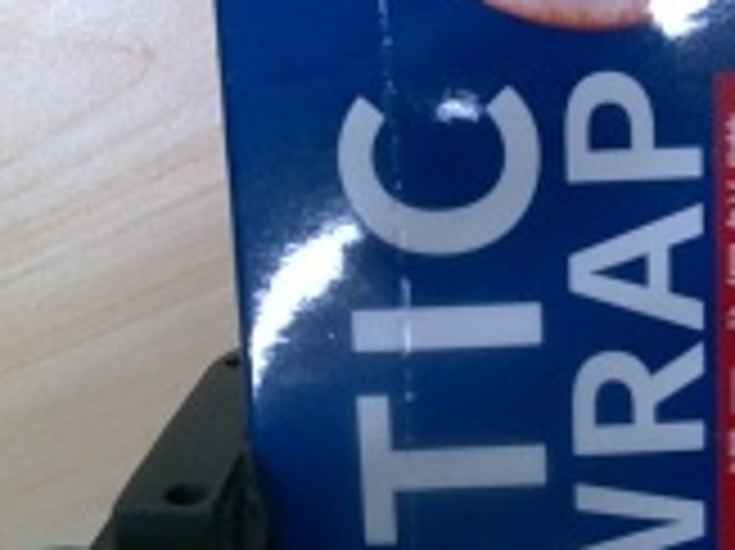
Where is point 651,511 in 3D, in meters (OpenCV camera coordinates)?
(0.023, 0.019, 0.077)

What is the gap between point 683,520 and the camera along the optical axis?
7.7 centimetres

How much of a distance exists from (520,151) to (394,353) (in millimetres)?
19

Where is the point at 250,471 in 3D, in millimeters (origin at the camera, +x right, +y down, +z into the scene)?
(-9, 16, 80)

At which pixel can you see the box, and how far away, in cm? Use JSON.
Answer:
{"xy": [565, 367], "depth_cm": 7.7}

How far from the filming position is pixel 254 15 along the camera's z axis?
0.252ft

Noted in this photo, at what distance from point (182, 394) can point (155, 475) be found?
139mm

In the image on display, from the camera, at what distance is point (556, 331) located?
7.6cm

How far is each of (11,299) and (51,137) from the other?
0.034 meters

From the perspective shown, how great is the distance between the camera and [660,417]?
3.00 inches

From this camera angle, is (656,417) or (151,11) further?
(151,11)

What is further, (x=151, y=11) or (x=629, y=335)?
(x=151, y=11)

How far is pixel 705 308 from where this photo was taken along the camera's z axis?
0.076 metres

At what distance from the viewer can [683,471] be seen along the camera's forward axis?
7.6 centimetres

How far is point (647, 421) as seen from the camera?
0.076 metres

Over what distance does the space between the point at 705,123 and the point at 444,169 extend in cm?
2.1

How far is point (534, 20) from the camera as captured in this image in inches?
2.96
